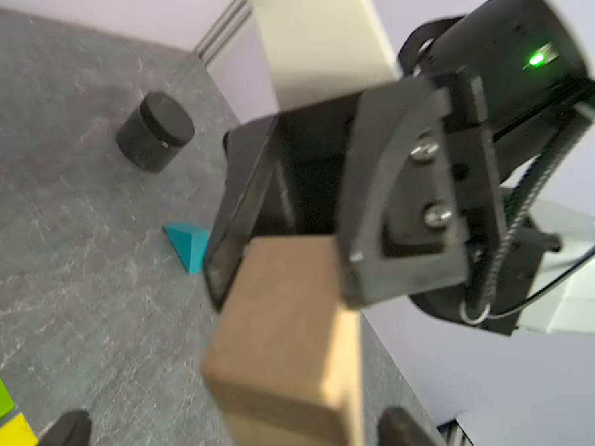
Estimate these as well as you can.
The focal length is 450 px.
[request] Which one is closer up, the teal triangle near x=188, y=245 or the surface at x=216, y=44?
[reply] The teal triangle near x=188, y=245
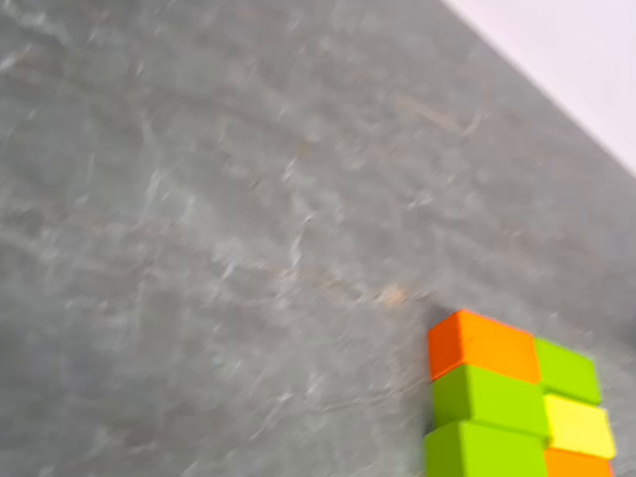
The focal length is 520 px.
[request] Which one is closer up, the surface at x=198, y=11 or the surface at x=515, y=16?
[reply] The surface at x=198, y=11
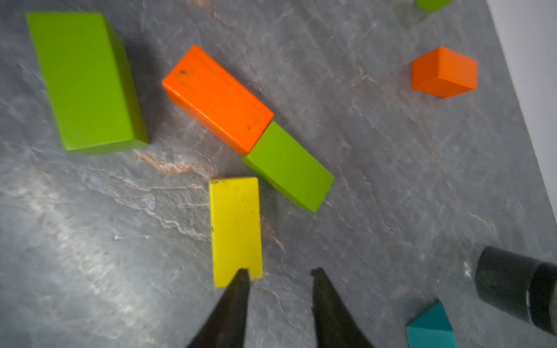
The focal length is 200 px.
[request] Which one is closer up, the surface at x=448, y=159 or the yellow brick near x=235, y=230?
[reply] The yellow brick near x=235, y=230
